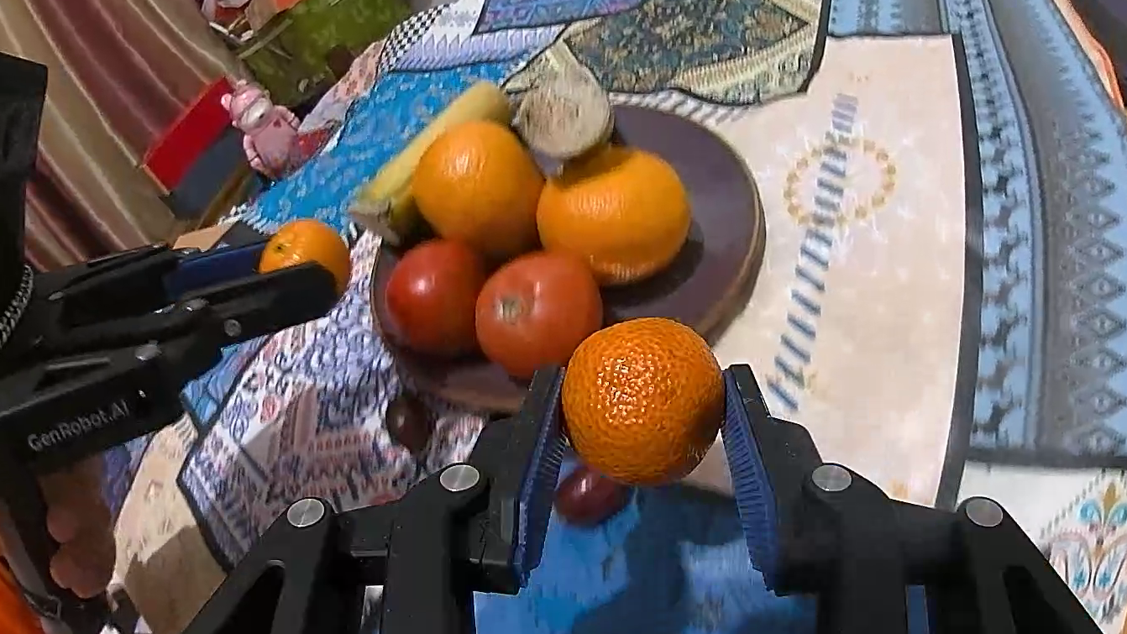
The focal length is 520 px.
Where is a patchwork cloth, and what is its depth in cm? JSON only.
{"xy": [997, 291], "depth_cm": 15.9}
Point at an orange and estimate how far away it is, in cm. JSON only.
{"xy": [642, 390], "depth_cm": 10.3}
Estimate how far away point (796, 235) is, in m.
0.219
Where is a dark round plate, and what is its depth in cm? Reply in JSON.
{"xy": [703, 287], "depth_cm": 20.8}
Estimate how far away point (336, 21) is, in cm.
125.5
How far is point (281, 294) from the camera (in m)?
0.128
